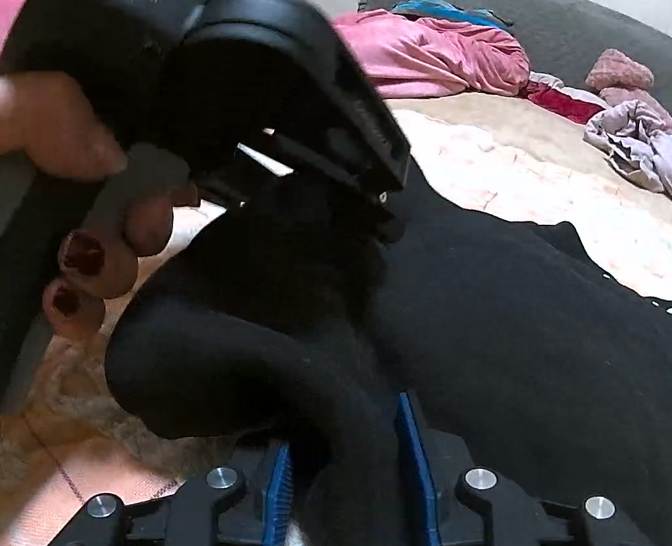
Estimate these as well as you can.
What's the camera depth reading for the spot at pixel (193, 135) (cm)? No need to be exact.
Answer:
9
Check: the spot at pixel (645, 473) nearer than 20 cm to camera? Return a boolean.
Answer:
True
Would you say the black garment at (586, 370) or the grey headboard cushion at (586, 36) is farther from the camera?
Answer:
grey headboard cushion
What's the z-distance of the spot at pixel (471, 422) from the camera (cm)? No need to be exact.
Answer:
11
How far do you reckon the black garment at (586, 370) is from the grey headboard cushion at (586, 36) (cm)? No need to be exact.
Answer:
197
